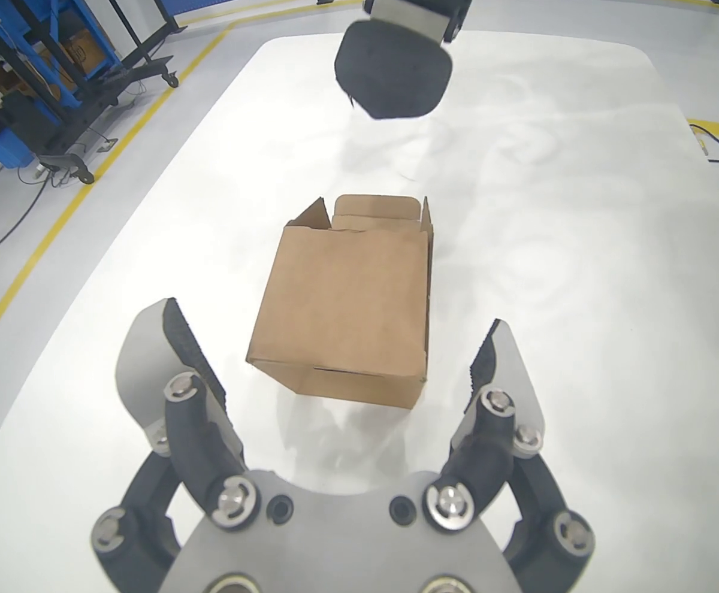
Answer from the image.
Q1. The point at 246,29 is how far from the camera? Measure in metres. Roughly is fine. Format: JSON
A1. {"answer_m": 2.3}

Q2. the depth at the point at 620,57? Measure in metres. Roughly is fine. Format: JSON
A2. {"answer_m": 0.4}

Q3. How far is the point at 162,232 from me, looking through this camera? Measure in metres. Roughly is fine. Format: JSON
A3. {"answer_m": 0.3}

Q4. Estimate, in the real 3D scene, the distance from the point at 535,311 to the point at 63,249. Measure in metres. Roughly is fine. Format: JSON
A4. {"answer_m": 1.9}

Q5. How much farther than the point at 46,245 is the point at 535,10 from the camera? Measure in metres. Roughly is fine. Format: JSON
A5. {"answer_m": 0.5}

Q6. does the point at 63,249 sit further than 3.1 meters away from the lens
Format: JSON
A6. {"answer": false}

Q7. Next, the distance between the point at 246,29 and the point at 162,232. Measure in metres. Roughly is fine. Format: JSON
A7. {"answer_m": 3.0}

